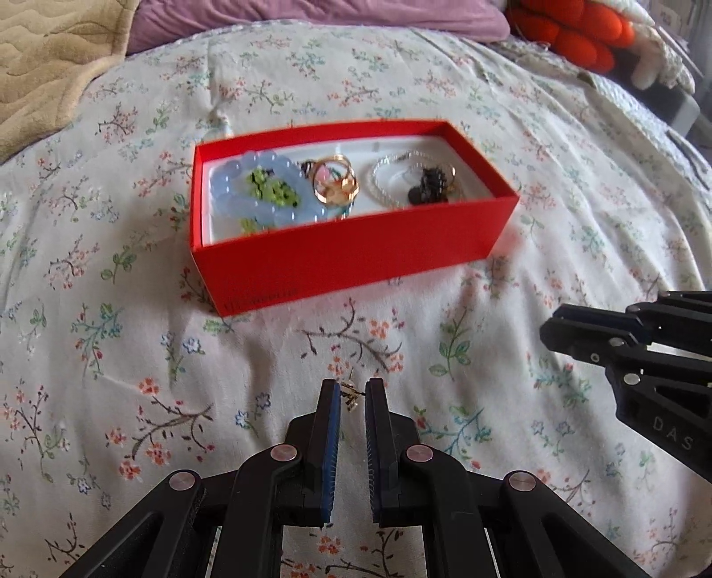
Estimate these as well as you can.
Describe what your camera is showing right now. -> Two black grippers are over a flower-patterned bed cover, one of them with a small gold-coloured item between its jaws, near an open container of bracelets and other jewellery.
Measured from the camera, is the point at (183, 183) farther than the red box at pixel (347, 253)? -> yep
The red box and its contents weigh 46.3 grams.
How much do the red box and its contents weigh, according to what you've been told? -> 46.3 grams
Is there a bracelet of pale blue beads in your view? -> Yes, there is.
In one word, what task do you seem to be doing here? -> Sorting
